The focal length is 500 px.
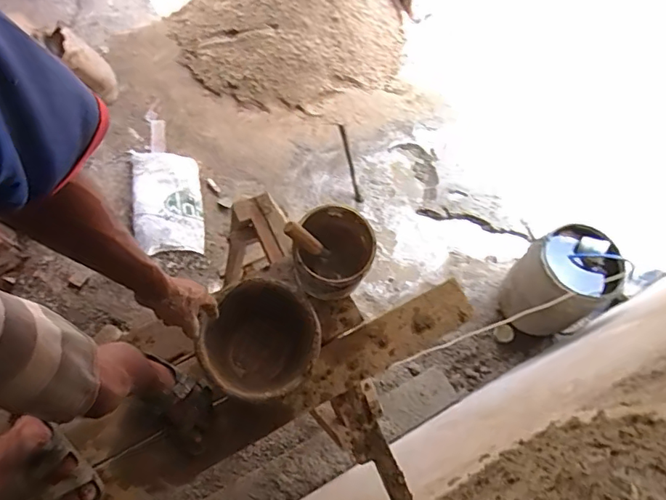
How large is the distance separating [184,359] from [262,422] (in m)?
0.237

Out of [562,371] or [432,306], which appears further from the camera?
[562,371]

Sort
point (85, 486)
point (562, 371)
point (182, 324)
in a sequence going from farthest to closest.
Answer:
point (562, 371) > point (85, 486) > point (182, 324)

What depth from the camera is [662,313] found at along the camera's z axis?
79.10 inches

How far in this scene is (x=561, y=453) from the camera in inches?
34.63

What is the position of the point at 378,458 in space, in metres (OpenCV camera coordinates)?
(0.109, 0.504, 1.217)

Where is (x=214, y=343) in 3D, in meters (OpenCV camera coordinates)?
(-0.281, 0.222, 1.193)

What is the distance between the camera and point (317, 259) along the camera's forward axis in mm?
1174

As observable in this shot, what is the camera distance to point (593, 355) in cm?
223.2

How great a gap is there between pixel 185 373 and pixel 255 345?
17.0 cm

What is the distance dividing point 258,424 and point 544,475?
599 millimetres

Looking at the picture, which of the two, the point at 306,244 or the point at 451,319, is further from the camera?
the point at 451,319

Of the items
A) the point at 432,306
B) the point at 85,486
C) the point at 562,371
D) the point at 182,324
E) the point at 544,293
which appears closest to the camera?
the point at 182,324

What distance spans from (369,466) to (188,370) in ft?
6.100

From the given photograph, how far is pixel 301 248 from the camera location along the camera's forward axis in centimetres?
114.6

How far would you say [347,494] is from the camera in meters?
2.676

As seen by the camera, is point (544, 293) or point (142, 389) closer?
point (142, 389)

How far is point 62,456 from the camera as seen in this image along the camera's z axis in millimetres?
1048

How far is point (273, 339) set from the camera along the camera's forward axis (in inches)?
46.85

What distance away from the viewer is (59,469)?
3.391 feet

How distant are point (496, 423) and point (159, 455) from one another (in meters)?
1.190

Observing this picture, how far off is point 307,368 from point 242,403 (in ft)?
0.755

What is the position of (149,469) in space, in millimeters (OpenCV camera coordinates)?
(-402, 480, 1097)
